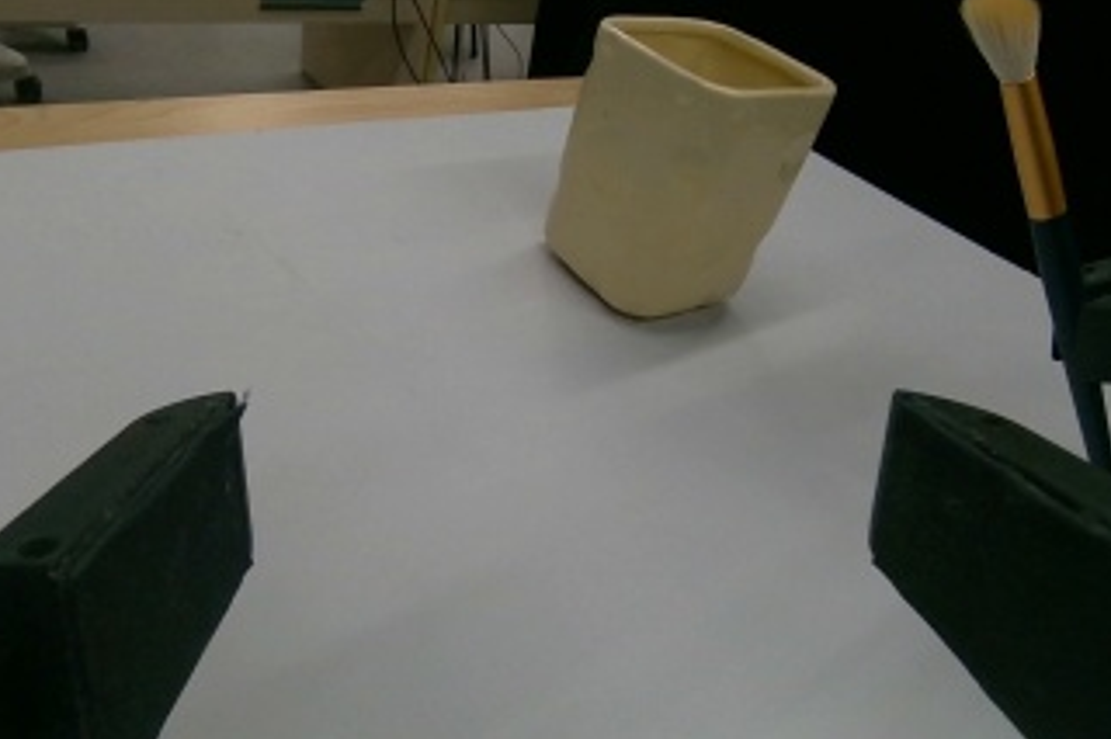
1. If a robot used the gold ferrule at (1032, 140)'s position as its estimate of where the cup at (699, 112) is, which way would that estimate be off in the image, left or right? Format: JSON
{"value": "right"}
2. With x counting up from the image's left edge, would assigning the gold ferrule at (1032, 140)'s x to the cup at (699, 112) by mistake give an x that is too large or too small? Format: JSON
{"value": "too large"}
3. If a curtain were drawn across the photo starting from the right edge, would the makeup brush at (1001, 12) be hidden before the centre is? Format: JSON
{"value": "yes"}
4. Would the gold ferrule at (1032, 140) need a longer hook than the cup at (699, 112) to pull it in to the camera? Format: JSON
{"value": "no"}
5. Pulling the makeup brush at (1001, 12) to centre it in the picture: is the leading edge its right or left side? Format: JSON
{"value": "left"}
